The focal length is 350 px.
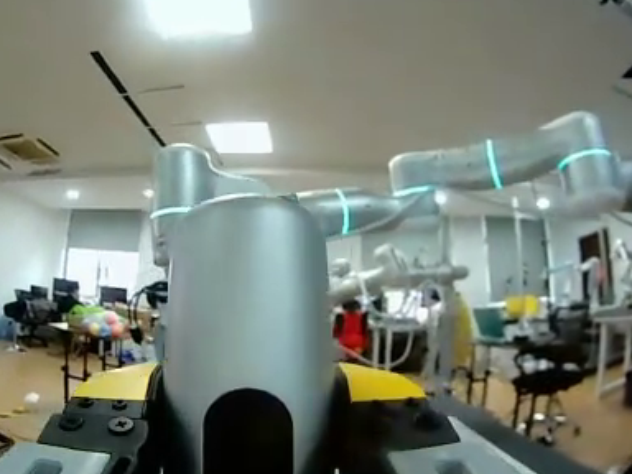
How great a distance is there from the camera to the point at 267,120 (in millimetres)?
3109

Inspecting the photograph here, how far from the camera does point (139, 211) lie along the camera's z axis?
16.194 feet

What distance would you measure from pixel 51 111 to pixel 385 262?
124.40 inches

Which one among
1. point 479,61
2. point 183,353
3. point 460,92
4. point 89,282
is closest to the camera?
point 183,353

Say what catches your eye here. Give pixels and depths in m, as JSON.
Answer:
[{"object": "probe", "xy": [247, 354], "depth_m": 0.079}]

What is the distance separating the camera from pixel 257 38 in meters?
2.030

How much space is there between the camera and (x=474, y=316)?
2.373 metres

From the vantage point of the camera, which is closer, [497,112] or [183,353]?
[183,353]

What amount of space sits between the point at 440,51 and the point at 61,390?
424.2 centimetres

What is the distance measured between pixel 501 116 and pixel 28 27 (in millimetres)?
4033

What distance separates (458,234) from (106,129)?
5118 millimetres

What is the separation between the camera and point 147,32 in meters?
1.791

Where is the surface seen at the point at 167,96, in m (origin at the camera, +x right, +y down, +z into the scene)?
(-1.215, -1.183, 2.549)

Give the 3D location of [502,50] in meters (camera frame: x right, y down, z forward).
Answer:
(1.456, -1.325, 2.051)

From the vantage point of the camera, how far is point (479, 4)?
1661mm

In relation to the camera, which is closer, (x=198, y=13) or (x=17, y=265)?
(x=198, y=13)

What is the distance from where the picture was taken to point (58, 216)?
487.0 cm

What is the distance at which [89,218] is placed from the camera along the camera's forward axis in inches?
189.69
